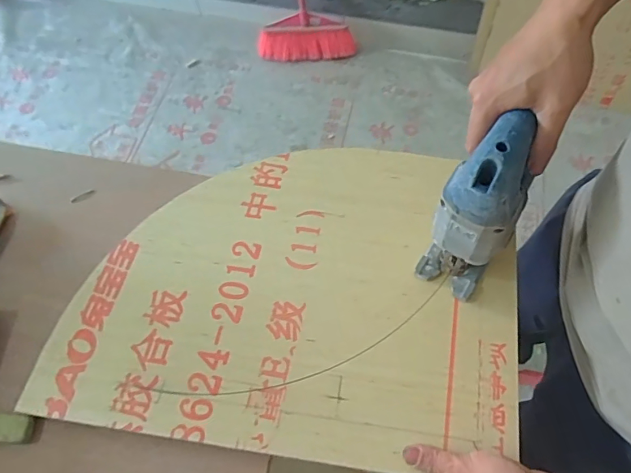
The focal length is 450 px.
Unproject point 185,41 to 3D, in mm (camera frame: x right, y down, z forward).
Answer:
(-479, -728, 1765)

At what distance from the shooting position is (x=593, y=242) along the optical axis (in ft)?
1.240

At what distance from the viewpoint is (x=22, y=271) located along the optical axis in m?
0.574

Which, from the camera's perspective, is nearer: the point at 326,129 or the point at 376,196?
the point at 376,196

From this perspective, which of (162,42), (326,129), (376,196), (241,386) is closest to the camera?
(241,386)

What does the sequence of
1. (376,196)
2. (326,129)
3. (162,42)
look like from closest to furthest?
(376,196) → (326,129) → (162,42)

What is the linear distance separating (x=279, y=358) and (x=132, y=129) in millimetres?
1386

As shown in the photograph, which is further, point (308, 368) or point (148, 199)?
point (148, 199)

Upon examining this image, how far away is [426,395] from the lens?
44.7 centimetres

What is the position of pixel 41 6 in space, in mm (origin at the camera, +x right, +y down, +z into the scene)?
(-1024, -866, 1837)

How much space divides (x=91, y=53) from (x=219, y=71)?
0.478 metres

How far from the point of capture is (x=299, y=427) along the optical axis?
0.447m

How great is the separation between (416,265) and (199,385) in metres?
0.264

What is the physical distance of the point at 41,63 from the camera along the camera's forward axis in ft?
5.738

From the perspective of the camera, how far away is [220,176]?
595mm

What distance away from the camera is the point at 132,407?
18.61 inches

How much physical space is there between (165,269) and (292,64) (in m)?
1.322

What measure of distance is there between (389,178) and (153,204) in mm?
302

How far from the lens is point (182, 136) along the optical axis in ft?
5.248

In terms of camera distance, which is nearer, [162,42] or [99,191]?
[99,191]

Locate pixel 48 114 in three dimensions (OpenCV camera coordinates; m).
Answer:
(-0.902, -0.418, 1.655)

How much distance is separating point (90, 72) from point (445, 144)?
1284 millimetres

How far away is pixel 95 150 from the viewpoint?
1.580 metres
